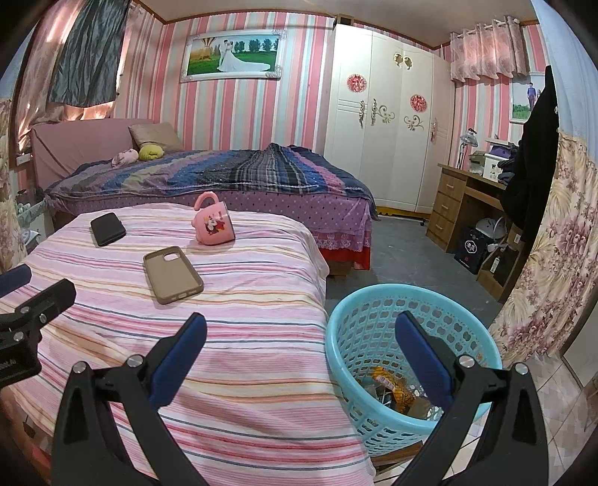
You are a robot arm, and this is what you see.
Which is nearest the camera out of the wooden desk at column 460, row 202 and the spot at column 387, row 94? the wooden desk at column 460, row 202
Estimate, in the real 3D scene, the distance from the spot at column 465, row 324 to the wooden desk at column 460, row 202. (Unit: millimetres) 1748 millimetres
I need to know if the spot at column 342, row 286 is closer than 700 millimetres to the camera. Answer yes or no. no
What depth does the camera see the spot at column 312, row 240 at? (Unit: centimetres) 60.0 centimetres
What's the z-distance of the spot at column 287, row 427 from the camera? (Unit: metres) 0.150 metres
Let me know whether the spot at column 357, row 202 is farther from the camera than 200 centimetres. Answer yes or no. no
